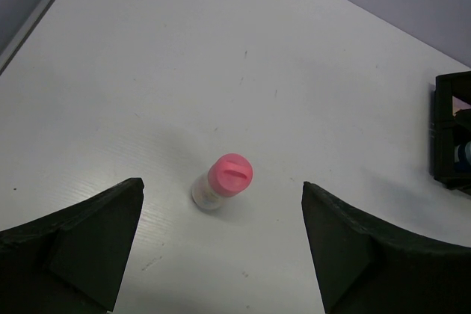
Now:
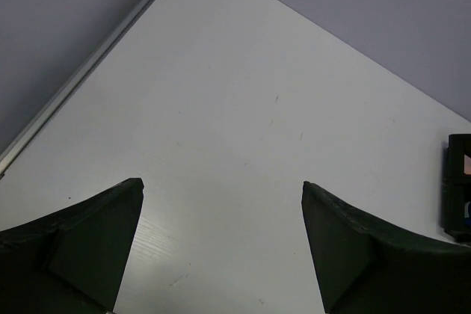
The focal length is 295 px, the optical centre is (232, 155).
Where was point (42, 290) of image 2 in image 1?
on the gripper
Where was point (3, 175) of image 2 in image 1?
out of view
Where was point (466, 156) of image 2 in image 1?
[454, 97]
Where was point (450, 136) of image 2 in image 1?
[437, 77]
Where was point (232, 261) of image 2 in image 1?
[210, 236]
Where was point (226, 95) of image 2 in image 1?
[187, 55]
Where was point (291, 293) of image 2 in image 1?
[277, 261]
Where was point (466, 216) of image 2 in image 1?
[457, 160]
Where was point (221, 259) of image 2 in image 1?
[198, 236]
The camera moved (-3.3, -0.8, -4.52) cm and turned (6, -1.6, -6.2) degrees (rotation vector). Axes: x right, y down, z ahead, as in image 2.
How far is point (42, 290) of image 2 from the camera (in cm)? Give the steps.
Match in image 1: it moves with the camera, so can't triangulate
Estimated depth ≈ 7.3 cm
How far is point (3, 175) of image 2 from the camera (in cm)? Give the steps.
Match in image 1: out of view, so can't triangulate
Estimated depth ≈ 37.6 cm
